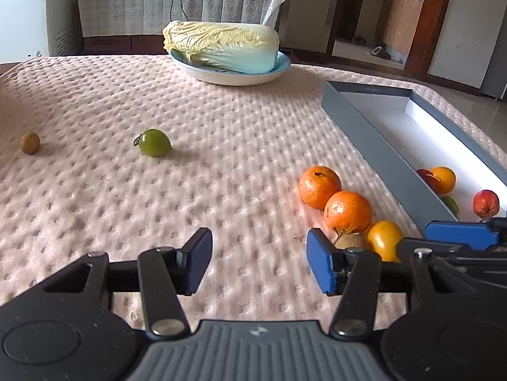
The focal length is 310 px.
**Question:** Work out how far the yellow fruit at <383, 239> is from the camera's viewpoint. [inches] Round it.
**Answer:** 8 in

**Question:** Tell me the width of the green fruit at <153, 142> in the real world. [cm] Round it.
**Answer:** 3 cm

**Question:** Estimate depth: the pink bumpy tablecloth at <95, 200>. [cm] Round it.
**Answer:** 24 cm

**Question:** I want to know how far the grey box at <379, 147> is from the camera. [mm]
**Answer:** 315 mm

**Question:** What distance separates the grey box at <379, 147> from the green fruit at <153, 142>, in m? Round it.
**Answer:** 0.23 m

